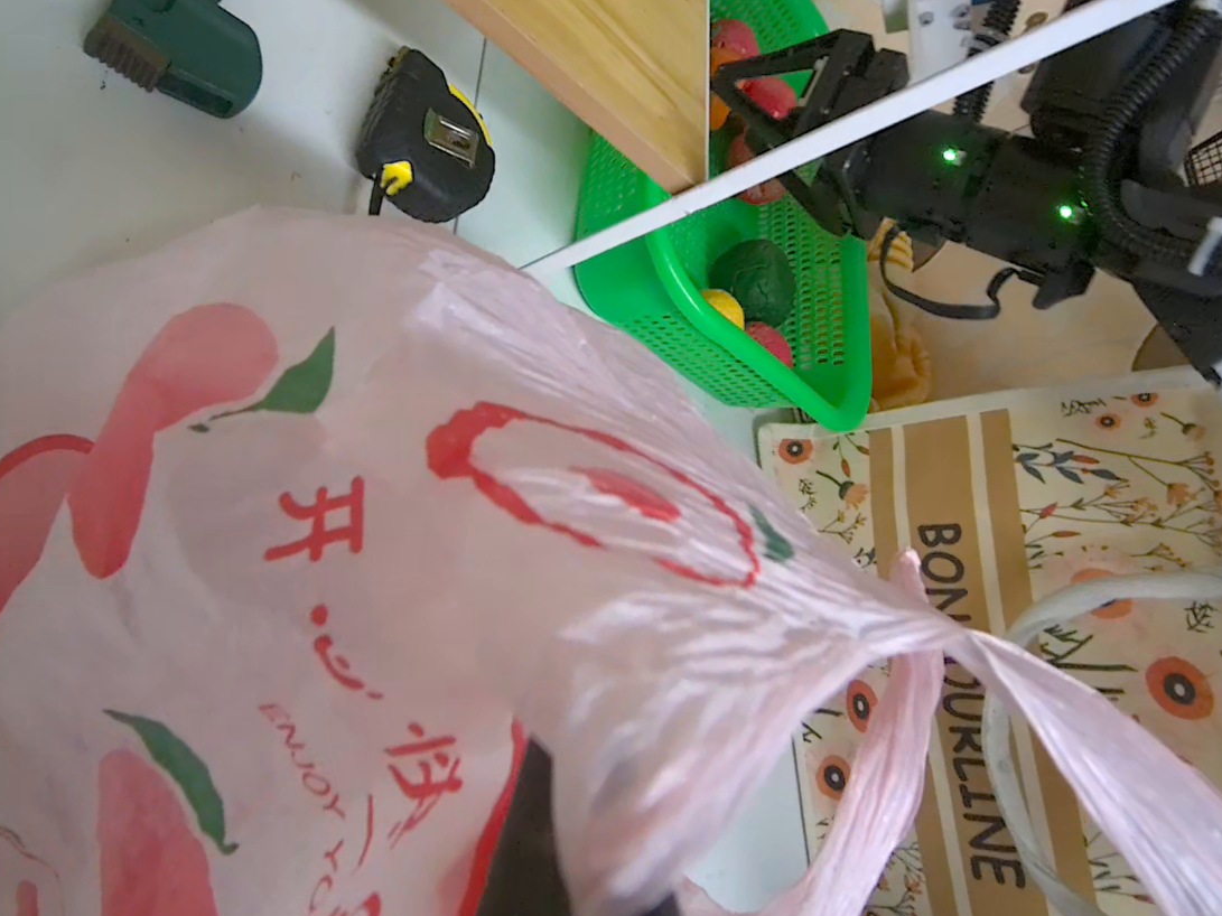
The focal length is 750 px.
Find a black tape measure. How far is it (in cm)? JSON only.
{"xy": [421, 140], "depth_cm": 37.4}
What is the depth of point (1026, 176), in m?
0.355
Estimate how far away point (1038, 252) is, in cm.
35.7
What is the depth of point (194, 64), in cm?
30.8
